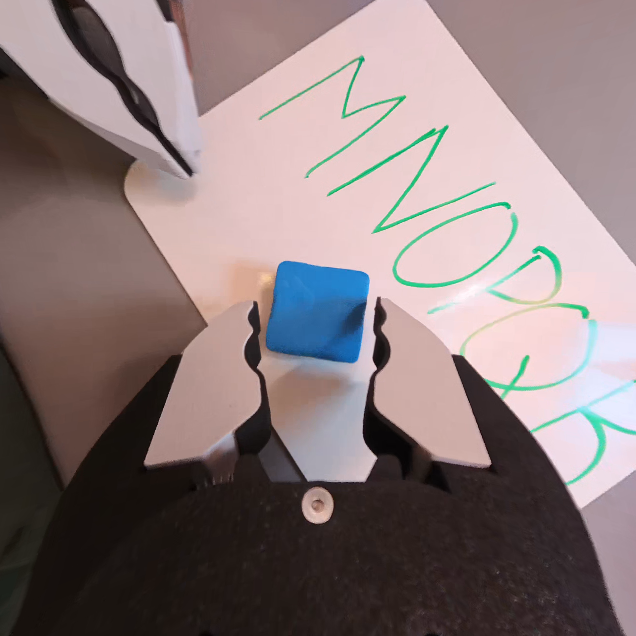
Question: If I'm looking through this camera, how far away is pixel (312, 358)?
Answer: 16.2 centimetres

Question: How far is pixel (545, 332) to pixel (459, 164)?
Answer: 11.5 centimetres

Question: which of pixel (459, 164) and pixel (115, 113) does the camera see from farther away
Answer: pixel (459, 164)

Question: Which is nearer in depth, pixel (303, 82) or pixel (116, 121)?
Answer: pixel (116, 121)

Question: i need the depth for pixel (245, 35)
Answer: 17.9 centimetres

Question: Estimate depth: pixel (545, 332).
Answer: 15.8 centimetres

